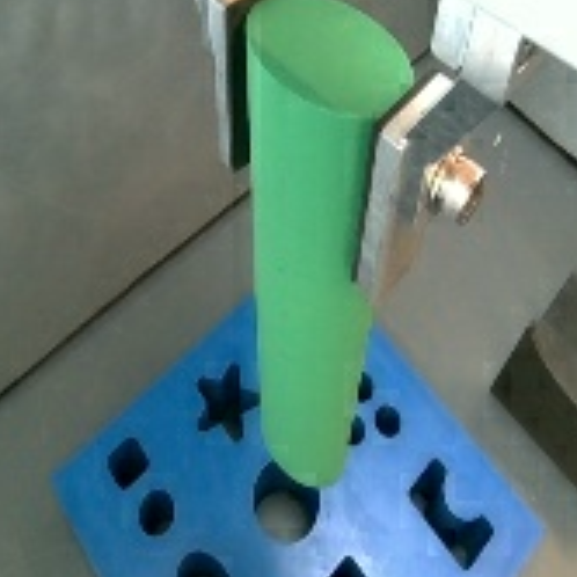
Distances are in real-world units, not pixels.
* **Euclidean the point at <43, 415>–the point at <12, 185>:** 13.3 centimetres
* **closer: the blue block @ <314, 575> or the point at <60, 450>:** the blue block @ <314, 575>
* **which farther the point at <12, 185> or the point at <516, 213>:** the point at <516, 213>
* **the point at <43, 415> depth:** 41.4 centimetres
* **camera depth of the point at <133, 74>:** 45.0 centimetres
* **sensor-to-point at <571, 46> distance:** 7.2 centimetres
